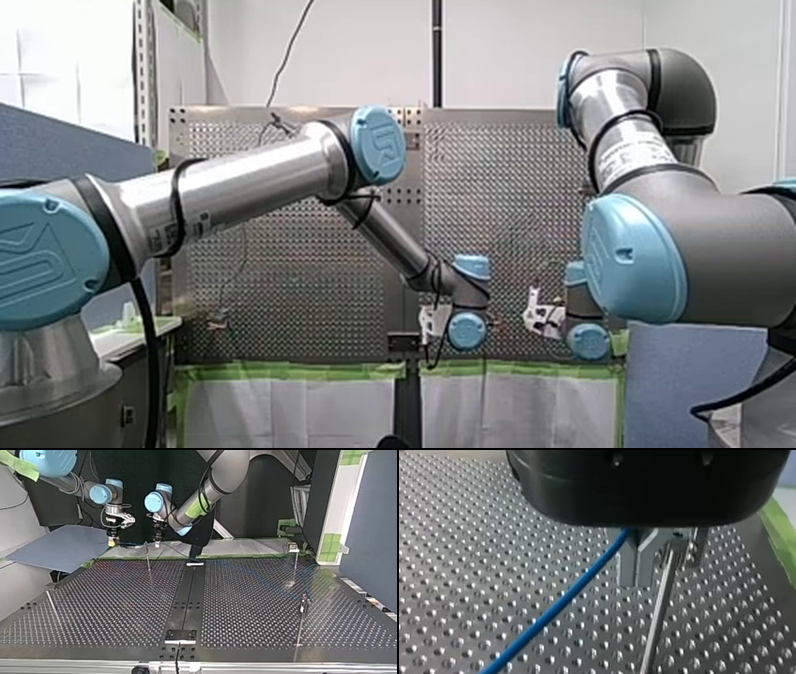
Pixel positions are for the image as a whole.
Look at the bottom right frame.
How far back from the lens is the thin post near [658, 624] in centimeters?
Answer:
26.1 centimeters
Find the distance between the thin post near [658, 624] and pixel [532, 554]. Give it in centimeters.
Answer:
19.7 centimeters
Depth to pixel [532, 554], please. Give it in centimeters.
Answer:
41.9 centimeters
